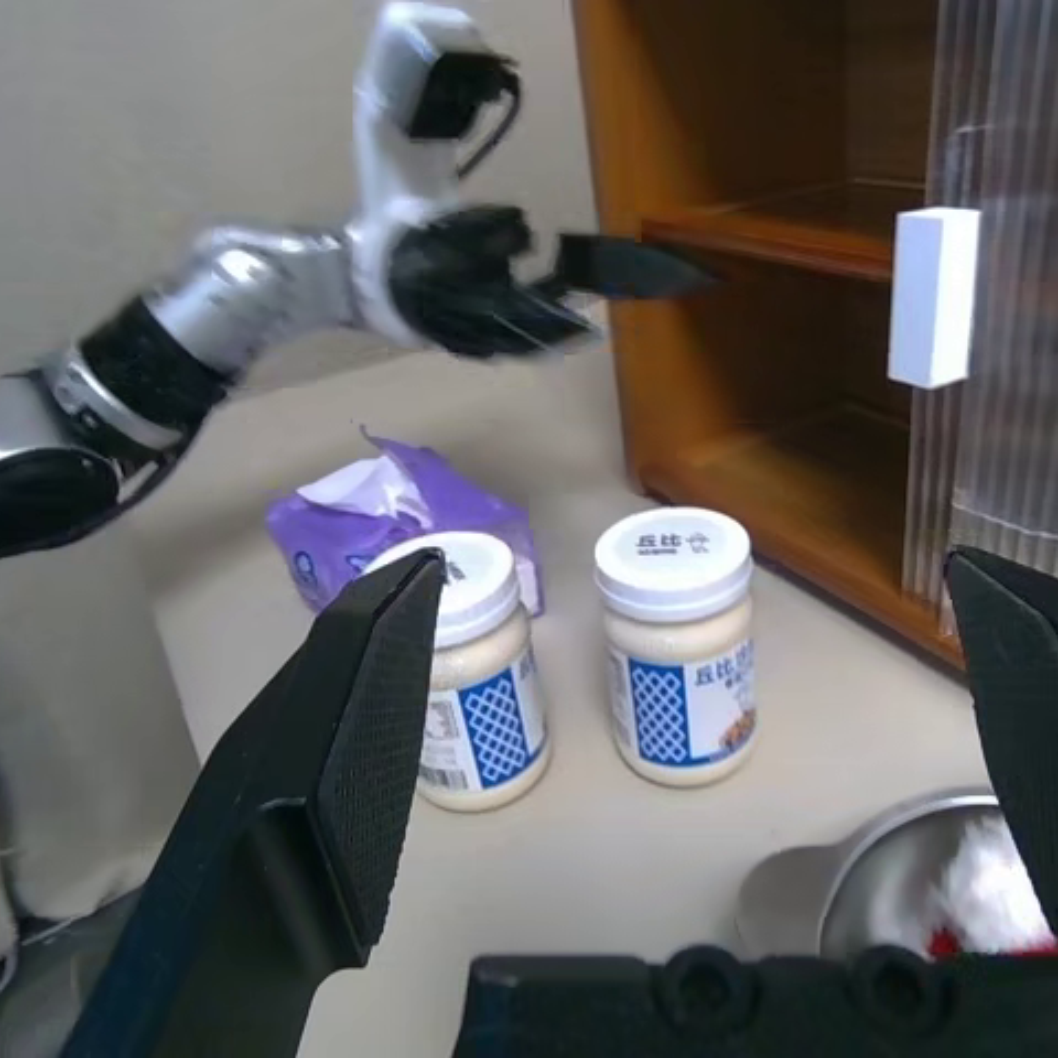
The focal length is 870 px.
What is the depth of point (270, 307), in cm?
38.0
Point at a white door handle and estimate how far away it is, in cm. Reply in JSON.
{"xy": [935, 298], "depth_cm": 27.8}
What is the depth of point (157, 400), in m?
0.378
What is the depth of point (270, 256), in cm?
37.2
